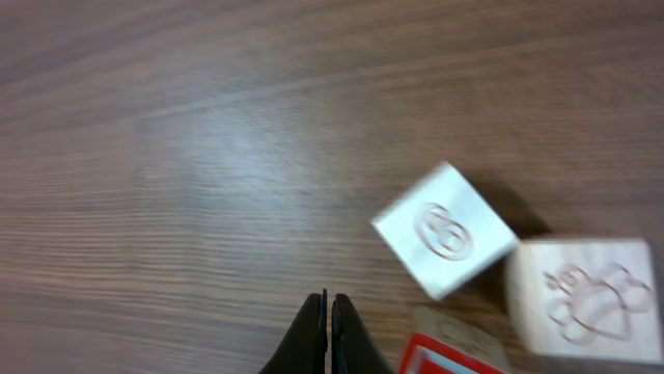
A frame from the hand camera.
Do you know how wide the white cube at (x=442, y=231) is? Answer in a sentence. The white cube at (x=442, y=231) measures 3.0 cm across.
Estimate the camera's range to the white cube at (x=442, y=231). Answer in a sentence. The image puts the white cube at (x=442, y=231) at a depth of 10.1 cm.
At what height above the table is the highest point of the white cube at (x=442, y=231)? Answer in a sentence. The top of the white cube at (x=442, y=231) is 3.1 cm above the table.
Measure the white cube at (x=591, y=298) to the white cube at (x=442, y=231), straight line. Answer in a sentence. The distance separating the white cube at (x=591, y=298) and the white cube at (x=442, y=231) is roughly 4.1 cm.
